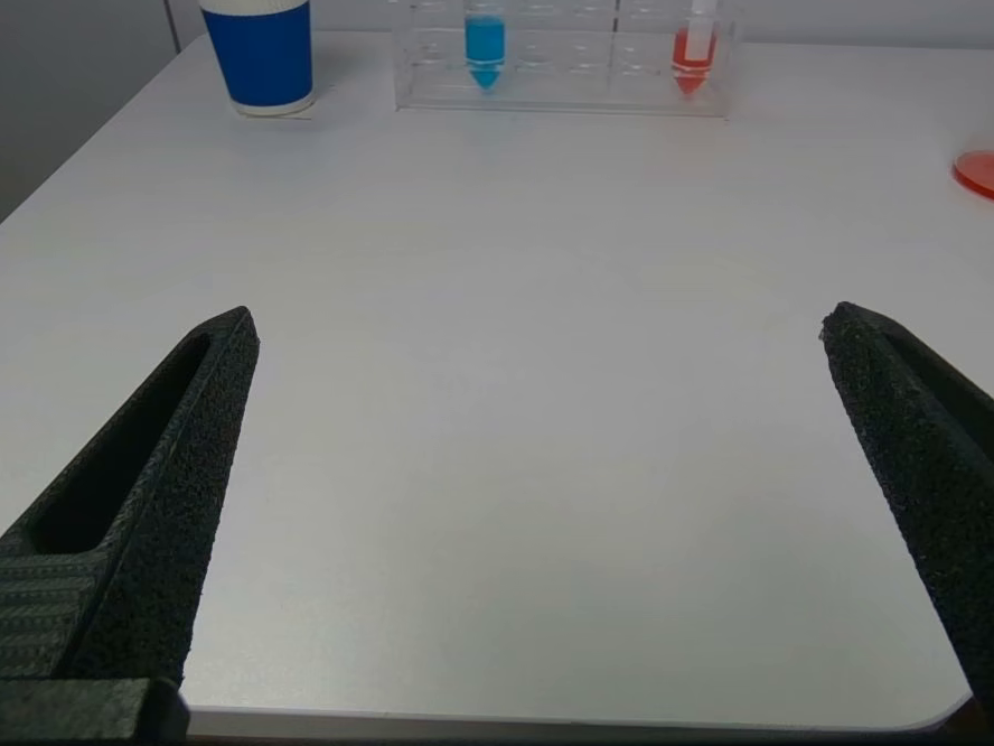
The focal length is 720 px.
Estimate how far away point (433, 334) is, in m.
0.33
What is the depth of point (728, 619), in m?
0.23
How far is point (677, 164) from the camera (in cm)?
46.3
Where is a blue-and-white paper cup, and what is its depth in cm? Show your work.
Position in the image: (262, 29)
Edges: (208, 34), (312, 32)
Size in pixels = sqrt((312 - 208)^2 + (34 - 32)^2) = 104 px
Real size ≈ 6.7 cm
Distance from the camera = focal length * real size / size in pixels = 720 * 6.7 / 104 = 46.4 cm
